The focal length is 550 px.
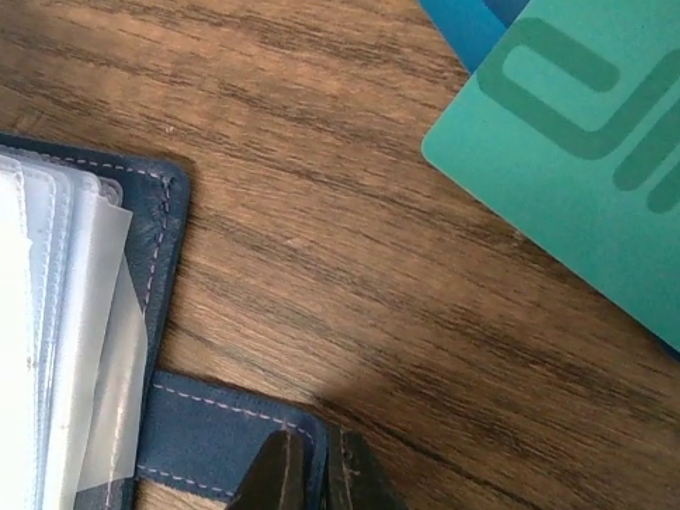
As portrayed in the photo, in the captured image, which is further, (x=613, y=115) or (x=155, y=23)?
(x=155, y=23)

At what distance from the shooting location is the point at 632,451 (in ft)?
0.284

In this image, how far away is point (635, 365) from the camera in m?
0.086

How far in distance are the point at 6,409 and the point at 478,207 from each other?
0.300ft

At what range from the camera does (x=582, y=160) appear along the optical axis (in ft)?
0.282

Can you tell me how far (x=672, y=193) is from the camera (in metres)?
0.083

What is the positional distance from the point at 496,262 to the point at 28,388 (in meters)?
0.085

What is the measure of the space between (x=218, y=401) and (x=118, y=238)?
3.6cm

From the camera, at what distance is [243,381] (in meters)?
0.102

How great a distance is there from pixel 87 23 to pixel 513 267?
0.316 feet

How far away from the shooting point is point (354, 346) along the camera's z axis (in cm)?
9.7

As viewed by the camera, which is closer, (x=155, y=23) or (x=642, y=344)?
(x=642, y=344)

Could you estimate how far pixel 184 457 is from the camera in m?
0.102

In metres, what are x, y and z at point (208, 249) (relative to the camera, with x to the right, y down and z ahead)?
(-0.025, -0.001, 0.104)

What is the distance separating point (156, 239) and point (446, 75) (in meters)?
0.060

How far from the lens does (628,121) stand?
84 mm

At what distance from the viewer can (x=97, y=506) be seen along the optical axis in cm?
10.2

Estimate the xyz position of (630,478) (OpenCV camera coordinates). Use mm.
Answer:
(45, 35, 87)

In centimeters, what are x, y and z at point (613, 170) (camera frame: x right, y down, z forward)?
(4.1, -1.3, 8.5)

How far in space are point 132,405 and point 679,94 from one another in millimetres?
105
